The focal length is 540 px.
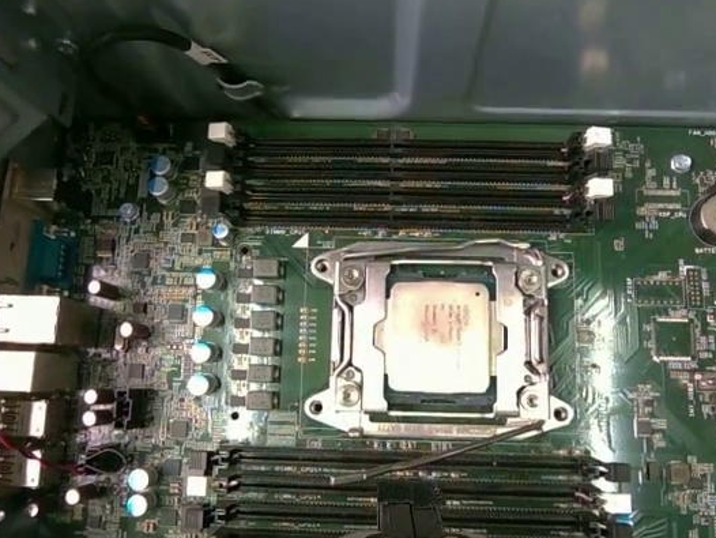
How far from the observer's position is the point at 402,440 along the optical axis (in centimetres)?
20.2

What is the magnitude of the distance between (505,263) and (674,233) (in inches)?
2.82

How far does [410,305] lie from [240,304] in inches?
2.69

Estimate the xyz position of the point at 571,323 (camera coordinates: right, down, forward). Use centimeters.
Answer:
(8.4, 2.2, 20.9)

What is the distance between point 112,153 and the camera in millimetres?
234

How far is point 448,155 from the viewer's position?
22.2 cm

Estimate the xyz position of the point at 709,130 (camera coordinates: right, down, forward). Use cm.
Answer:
(14.8, -5.8, 22.1)

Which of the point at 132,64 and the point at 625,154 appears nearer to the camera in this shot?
the point at 132,64

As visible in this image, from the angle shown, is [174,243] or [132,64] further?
[174,243]

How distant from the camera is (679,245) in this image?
0.212 meters

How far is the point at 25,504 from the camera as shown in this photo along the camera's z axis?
0.199m

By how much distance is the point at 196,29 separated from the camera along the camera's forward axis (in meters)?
0.184

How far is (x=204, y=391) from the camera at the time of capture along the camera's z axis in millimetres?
205

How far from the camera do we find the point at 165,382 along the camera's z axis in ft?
0.702

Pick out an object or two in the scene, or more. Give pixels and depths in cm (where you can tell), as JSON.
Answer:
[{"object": "thin silvery windowed cpu cover", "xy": [373, 337], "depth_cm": 20.6}, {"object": "green circuit board", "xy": [704, 372], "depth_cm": 20.2}, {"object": "thin wire locking lever", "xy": [432, 458]}]

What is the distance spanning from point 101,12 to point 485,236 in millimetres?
154

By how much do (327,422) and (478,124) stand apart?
0.136m

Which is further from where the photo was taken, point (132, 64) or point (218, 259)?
point (218, 259)
